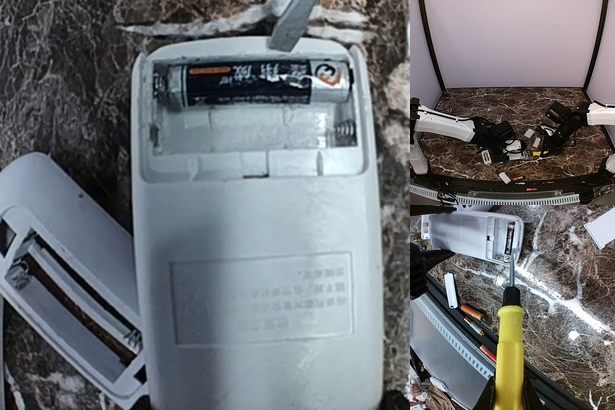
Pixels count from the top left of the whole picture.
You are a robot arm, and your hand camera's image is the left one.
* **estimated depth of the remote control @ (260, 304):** 8.3 cm
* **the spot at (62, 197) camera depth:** 11.4 cm
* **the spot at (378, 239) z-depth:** 8.3 cm
